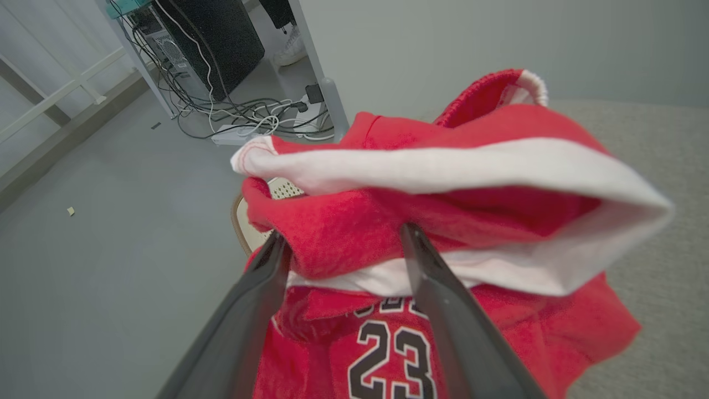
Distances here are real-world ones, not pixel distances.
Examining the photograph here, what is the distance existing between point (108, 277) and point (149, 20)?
0.94m

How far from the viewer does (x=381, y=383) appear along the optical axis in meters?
0.10

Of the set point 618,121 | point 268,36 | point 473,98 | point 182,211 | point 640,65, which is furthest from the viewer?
point 268,36

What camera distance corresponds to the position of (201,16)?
3.426ft

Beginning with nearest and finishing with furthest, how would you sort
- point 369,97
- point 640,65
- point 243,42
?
point 640,65, point 369,97, point 243,42

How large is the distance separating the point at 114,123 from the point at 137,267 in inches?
48.56

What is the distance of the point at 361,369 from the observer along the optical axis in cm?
10.7

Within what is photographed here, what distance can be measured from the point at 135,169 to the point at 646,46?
1526 mm

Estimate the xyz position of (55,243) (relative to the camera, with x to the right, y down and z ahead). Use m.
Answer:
(-1.106, 0.115, 0.943)

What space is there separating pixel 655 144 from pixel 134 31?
5.056 ft

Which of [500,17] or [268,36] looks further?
[268,36]

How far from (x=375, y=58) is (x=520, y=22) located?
0.885 feet

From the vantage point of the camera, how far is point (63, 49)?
4.336 ft

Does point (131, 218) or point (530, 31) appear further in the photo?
point (131, 218)

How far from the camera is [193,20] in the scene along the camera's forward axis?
40.31 inches

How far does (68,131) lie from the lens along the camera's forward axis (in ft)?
4.62

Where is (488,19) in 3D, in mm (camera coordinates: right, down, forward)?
(219, -317, 431)

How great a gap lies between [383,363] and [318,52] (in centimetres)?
67.7

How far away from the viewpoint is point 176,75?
3.807 feet

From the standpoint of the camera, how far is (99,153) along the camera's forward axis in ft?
4.27

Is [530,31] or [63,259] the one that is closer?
[530,31]

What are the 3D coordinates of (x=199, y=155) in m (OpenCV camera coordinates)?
(-0.590, -0.213, 1.023)

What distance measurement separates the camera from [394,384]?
4.05 inches
